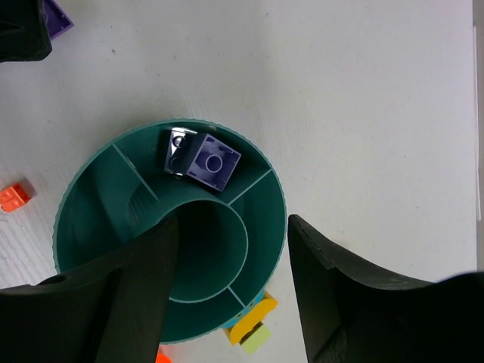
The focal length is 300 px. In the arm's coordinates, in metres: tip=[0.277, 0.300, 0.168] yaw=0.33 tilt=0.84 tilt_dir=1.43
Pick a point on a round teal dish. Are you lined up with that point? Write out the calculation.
Round teal dish: at (83, 189)
Going straight down, the gripper lands at: (168, 184)
Offset right in the image: about -0.069 m
Offset up in the image: about 0.007 m
Image right, in the arm's axes = (cos(yaw), sin(yaw)) = (cos(0.33), sin(0.33)) = (0.946, 0.324)
Image up, in the arm's axes = (-sin(yaw), cos(yaw)) = (-0.324, 0.946)
Move = offset right * image right + offset up * image up = -0.069 * (0.946, 0.324) + 0.007 * (-0.324, 0.946) = (-0.068, -0.016) m
Goal = tip + move = (0.277, 0.300) + (-0.068, -0.016) = (0.209, 0.284) m
Length of the move = sqrt((-0.068)^2 + (-0.016)^2) = 0.070 m
Lined up (within 0.02 m)? 0.070 >= 0.02, so no
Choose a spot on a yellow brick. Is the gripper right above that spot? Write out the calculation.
Yellow brick: at (253, 318)
Going straight down, the gripper lands at: (168, 184)
Offset right in the image: about 0.072 m
Offset up in the image: about -0.141 m
Image right, in the arm's axes = (cos(yaw), sin(yaw)) = (cos(0.33), sin(0.33)) = (0.946, 0.324)
Image up, in the arm's axes = (-sin(yaw), cos(yaw)) = (-0.324, 0.946)
Move = offset right * image right + offset up * image up = 0.072 * (0.946, 0.324) + (-0.141) * (-0.324, 0.946) = (0.114, -0.110) m
Goal = tip + move = (0.277, 0.300) + (0.114, -0.110) = (0.391, 0.190) m
Length of the move = sqrt(0.114^2 + (-0.110)^2) = 0.158 m
Lined up (within 0.02 m)? 0.158 >= 0.02, so no
